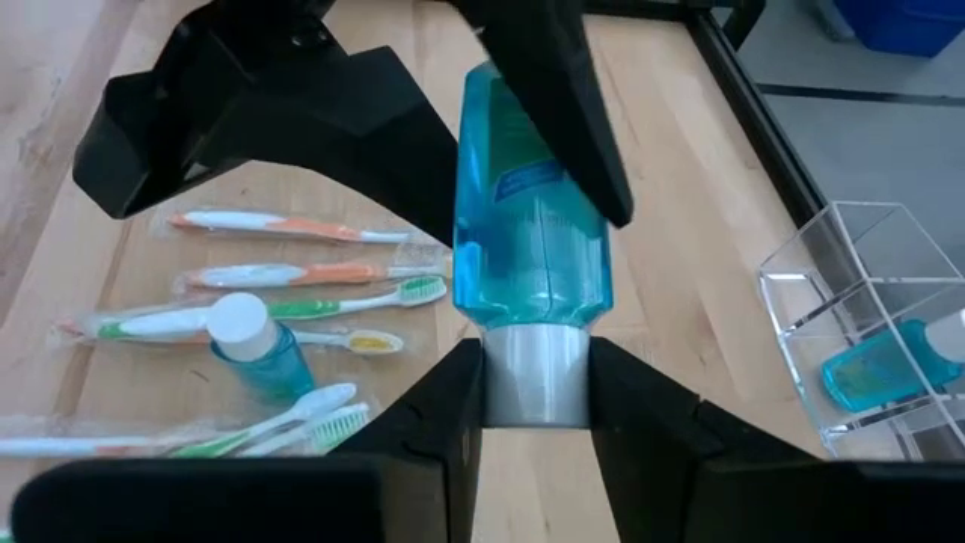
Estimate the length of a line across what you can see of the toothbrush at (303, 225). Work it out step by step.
Real size ≈ 14.8 cm
Edge pixels: (174, 215), (410, 235)
Apparent size = √((410 - 174)² + (235 - 215)²) = 237 px
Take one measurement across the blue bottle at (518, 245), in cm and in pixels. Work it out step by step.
Real size ≈ 3.3 cm
Edge pixels: (456, 245), (608, 245)
Apparent size = 608 - 456 = 152 px
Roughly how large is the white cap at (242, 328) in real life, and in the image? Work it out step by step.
Real size ≈ 2.8 cm
Edge pixels: (225, 297), (259, 358)
Apparent size = √((259 - 225)² + (358 - 297)²) = 70 px
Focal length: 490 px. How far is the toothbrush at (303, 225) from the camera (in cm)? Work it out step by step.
Depth = focal length · real size / apparent size = 490 · 14.8 / 237 = 30.6 cm
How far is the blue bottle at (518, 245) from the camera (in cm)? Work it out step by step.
Depth = focal length · real size / apparent size = 490 · 3.3 / 152 = 10.6 cm
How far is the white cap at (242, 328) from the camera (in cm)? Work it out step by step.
Depth = focal length · real size / apparent size = 490 · 2.8 / 70 = 19.6 cm
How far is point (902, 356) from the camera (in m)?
0.266
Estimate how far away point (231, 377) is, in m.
0.263
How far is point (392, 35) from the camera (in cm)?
44.4
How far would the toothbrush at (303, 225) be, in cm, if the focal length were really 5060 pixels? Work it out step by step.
Depth = focal length · real size / apparent size = 5060 · 14.8 / 237 = 316.0 cm
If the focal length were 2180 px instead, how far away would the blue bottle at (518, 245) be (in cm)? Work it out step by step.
Depth = focal length · real size / apparent size = 2180 · 3.3 / 152 = 47.3 cm
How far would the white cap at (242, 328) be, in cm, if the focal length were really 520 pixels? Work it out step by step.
Depth = focal length · real size / apparent size = 520 · 2.8 / 70 = 20.8 cm
